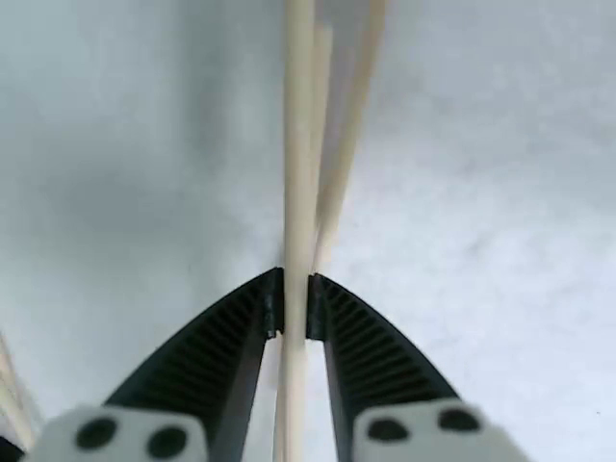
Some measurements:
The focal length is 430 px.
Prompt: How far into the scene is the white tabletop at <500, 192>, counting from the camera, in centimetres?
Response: 13 centimetres.

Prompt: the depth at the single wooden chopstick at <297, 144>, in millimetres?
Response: It's 120 millimetres away.

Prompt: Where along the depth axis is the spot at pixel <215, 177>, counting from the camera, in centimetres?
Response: Depth: 13 centimetres.

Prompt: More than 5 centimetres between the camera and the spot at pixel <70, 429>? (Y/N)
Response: Y

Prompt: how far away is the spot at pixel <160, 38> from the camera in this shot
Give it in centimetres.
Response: The spot at pixel <160, 38> sits about 11 centimetres away.

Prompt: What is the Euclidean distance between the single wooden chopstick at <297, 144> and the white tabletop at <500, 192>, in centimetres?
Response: Around 6 centimetres.

